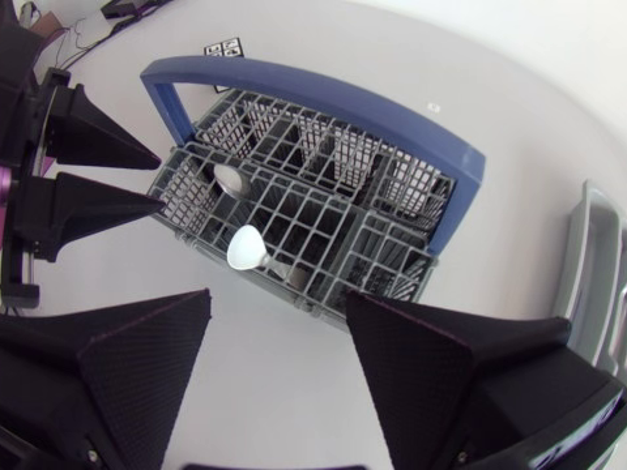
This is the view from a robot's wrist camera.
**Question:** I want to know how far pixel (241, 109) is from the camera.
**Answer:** 0.244 m

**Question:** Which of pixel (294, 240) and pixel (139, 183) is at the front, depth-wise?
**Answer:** pixel (294, 240)

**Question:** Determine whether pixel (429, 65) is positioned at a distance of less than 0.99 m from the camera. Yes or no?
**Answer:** yes

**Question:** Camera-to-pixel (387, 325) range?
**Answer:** 0.084 m

